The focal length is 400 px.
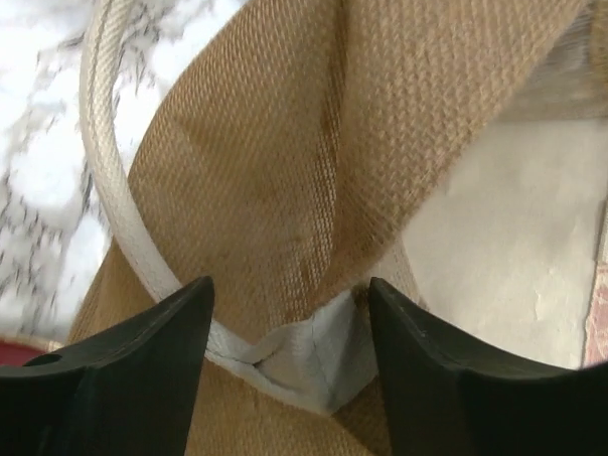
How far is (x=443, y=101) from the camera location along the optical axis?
0.110m

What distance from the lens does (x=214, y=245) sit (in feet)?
0.484

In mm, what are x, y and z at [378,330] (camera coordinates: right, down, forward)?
(25, 34, 130)

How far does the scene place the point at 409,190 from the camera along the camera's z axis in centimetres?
11.2

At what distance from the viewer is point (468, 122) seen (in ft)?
0.357

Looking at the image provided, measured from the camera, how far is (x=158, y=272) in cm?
13.9

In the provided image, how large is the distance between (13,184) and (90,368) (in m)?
0.262

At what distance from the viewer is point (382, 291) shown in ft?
0.415

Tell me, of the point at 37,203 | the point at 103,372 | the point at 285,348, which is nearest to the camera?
the point at 103,372

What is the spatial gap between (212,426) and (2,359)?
17.2cm

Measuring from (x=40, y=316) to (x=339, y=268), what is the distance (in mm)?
228

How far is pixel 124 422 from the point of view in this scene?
0.077 metres

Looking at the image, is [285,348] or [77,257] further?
[77,257]

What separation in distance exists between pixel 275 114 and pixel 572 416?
12.2cm

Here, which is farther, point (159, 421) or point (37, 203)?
point (37, 203)

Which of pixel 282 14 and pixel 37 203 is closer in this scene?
pixel 282 14

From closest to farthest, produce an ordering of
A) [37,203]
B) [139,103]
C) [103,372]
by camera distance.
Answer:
[103,372] < [37,203] < [139,103]

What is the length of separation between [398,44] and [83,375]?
4.37 inches

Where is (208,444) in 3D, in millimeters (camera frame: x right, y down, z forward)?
(-36, 82, 146)

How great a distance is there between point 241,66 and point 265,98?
0.015 metres

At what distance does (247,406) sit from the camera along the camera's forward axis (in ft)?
0.476

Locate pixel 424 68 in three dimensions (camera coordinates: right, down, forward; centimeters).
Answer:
(3.4, -4.5, 11.1)

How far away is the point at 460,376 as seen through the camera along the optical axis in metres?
0.062
